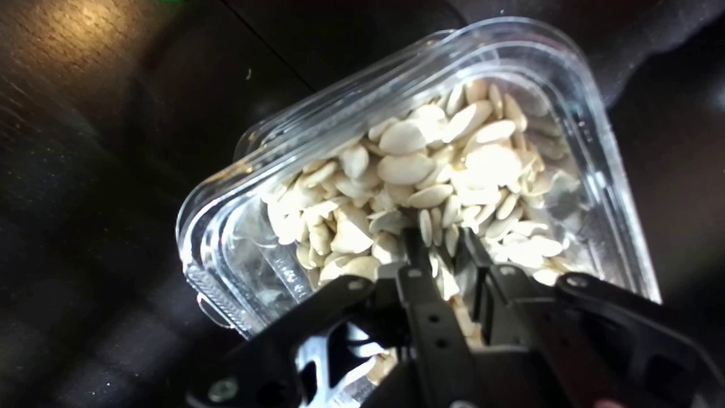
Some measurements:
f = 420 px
- The white seed at <404, 170> width?
- Around 10 millimetres across.
- What's the camera depth reading for the white seed at <404, 170>?
- Looks like 146 millimetres.
